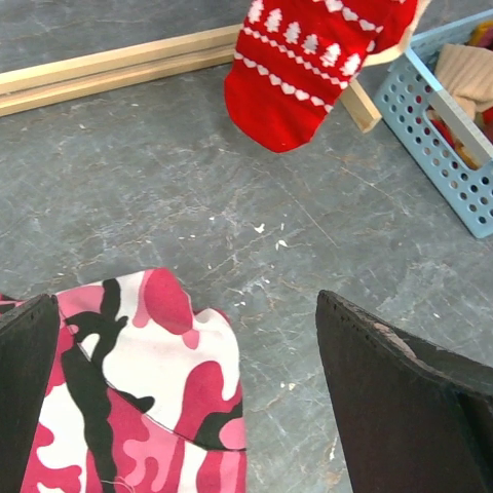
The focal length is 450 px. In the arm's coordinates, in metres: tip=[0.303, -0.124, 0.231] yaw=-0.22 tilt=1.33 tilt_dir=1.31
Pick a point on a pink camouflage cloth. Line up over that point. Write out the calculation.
Pink camouflage cloth: at (150, 381)
Where the gripper would land: (151, 386)
Offset right in the image ≈ 0.000 m
Offset up in the image ≈ 0.004 m
Image right, in the arm's axes = (cos(yaw), sin(yaw)) = (cos(-0.22), sin(-0.22)) = (0.976, -0.218)
Image up, in the arm's axes = (-sin(yaw), cos(yaw)) = (0.218, 0.976)
Move = offset right · image right + offset up · image up = 0.000 · (0.976, -0.218) + 0.004 · (0.218, 0.976) = (0.001, 0.004) m
Goal = tip + move = (0.303, -0.124) + (0.001, 0.004) = (0.304, -0.120) m
Distance to move = √(0.001² + 0.004²) = 0.004 m
Lined up already (within 0.02 m)? 0.004 < 0.02, so yes
